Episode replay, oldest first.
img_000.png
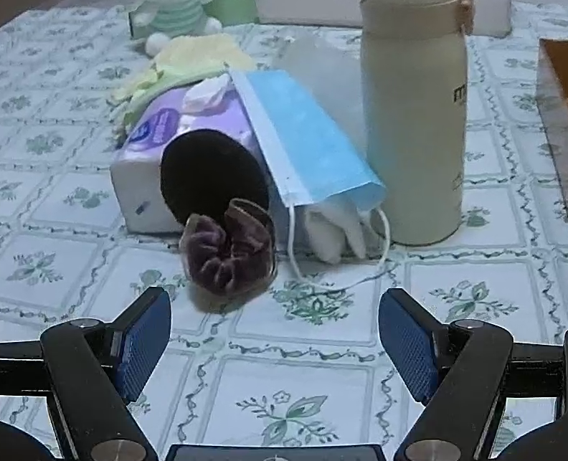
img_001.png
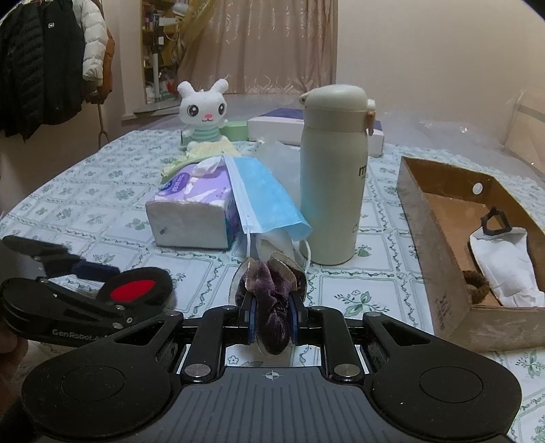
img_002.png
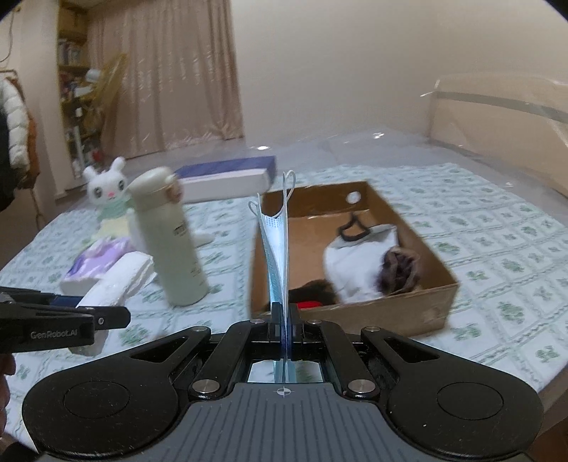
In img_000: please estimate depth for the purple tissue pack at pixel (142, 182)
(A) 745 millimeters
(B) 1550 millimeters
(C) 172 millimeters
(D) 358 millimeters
(D)
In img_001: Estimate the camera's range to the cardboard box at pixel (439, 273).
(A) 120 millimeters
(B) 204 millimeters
(B)
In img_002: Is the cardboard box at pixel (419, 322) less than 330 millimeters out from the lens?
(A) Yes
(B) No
(A)
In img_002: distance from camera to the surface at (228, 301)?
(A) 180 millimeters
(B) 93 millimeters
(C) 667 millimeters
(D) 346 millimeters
(D)
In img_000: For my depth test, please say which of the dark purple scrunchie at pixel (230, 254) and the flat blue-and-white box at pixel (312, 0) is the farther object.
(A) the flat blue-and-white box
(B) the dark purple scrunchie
(A)
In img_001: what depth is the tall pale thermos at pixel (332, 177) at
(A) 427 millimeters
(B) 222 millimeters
(B)
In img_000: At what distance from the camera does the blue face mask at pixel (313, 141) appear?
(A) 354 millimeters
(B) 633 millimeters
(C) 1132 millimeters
(A)
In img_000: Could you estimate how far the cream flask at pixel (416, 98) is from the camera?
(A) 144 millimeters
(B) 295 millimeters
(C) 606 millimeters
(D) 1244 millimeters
(B)
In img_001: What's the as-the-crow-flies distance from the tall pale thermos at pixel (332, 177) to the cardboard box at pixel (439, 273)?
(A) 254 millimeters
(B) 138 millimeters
(B)
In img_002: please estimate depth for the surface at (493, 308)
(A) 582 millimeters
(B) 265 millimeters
(B)
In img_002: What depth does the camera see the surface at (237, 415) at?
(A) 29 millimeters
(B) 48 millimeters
(B)
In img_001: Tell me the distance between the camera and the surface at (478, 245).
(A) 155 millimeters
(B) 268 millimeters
(B)
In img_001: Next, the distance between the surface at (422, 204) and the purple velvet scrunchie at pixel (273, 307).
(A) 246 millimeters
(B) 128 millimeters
(A)
